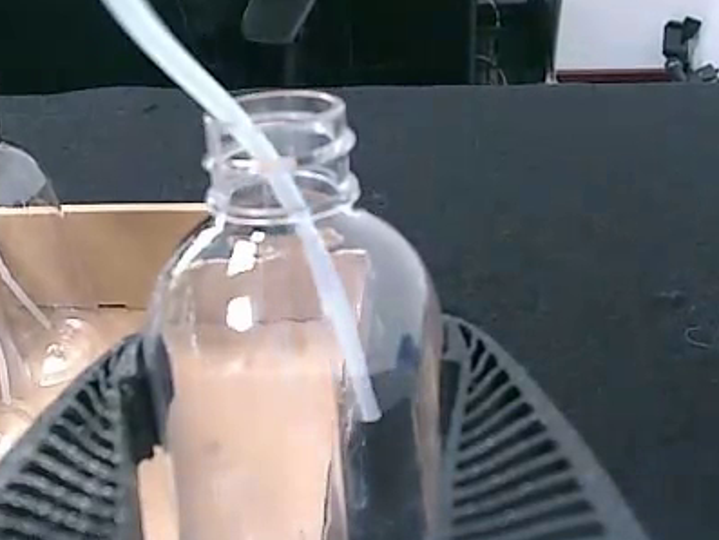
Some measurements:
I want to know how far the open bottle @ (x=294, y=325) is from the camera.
4.5 inches.
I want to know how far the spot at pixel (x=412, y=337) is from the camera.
4.6 inches.
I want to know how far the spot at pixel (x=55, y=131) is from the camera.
17.9 inches.
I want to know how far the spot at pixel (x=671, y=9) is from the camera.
75.3 inches.
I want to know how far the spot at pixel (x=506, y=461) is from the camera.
4.0 inches.
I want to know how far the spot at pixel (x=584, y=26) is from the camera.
80.5 inches.
